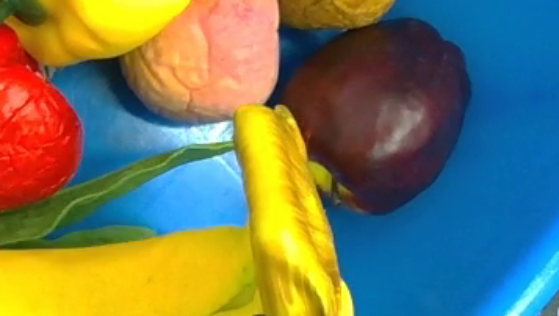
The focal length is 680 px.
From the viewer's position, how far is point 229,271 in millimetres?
184

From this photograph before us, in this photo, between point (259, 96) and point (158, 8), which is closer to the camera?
point (158, 8)

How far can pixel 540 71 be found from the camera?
0.846ft

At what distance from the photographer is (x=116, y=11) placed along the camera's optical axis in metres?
0.204

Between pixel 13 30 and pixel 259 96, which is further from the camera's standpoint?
pixel 259 96

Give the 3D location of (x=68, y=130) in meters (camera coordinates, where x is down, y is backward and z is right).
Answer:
(-0.008, -0.219, -0.066)

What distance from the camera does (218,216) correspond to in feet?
0.966

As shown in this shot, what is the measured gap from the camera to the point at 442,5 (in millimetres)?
275

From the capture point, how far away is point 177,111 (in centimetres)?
25.7

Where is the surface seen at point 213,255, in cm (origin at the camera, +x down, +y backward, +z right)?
(2.7, -18.6, -1.8)

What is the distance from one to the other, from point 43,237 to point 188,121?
0.227 ft

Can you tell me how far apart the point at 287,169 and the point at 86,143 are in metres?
0.153

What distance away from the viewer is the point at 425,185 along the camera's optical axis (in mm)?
272

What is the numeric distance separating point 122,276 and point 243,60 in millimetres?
93

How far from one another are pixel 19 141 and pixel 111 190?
51 millimetres

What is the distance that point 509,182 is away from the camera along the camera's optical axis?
249 mm

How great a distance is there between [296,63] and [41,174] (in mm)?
123

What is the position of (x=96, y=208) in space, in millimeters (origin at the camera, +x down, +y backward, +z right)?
(20, -256, -68)

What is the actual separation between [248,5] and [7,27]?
3.05 inches

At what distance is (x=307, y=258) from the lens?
0.133 m
